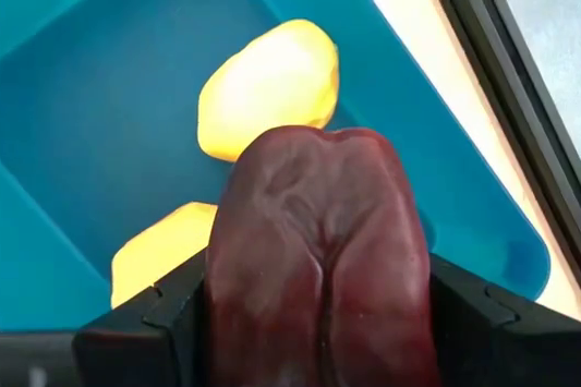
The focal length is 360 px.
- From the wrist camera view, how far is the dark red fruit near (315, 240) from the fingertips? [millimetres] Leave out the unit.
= 38
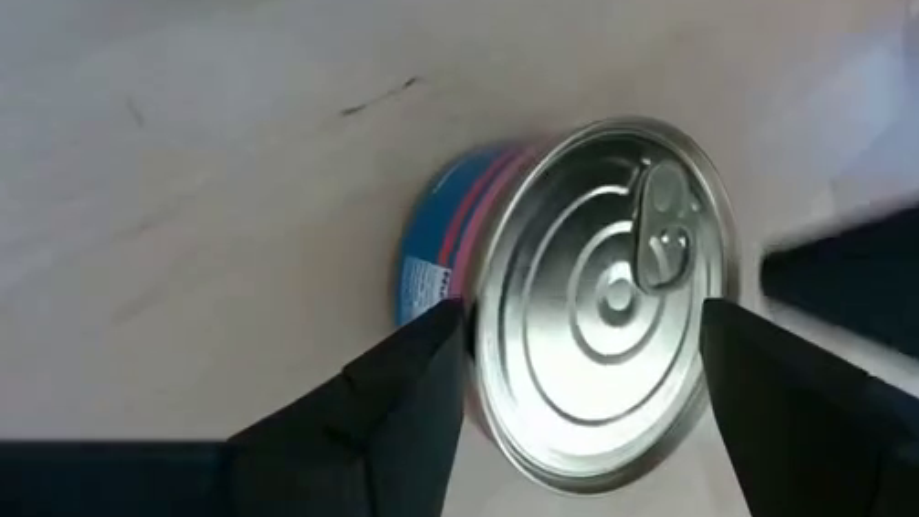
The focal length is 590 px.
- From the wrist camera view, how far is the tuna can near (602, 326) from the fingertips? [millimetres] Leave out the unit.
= 24
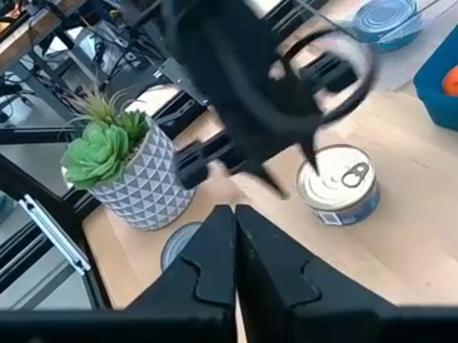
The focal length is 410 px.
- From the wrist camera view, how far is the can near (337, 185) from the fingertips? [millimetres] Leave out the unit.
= 352
